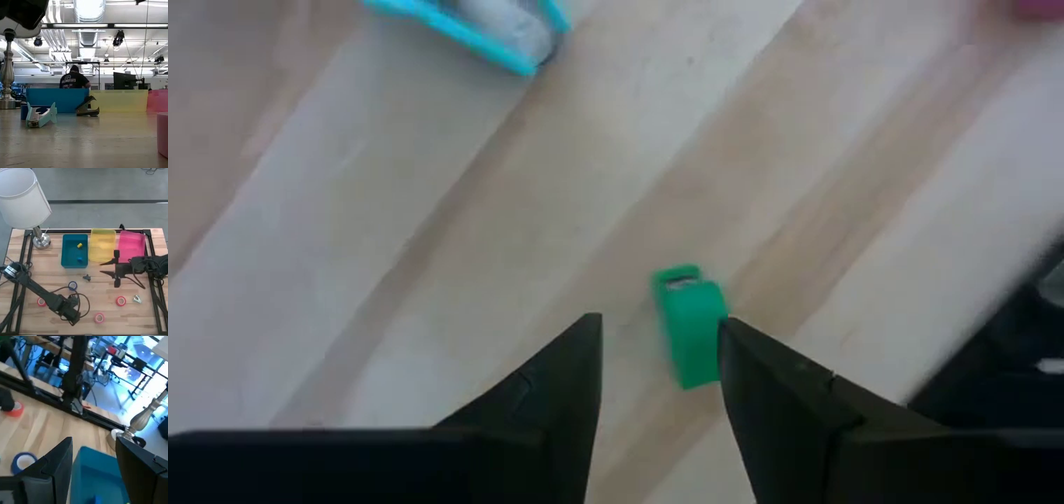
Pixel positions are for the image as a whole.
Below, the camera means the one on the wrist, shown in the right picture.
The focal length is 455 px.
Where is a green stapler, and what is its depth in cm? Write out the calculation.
Position in the image: (689, 326)
Endpoints: (680, 266), (711, 382)
Apparent size = √((711 - 680)² + (382 - 266)²) = 120 px
Physical size ≈ 3.8 cm
Distance = focal length · physical size / apparent size = 455 · 3.8 / 120 = 14.4 cm
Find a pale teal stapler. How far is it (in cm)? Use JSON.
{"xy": [483, 25], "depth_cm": 11.6}
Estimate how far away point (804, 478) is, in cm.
6.6
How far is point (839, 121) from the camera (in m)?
0.144
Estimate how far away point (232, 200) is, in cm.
12.4
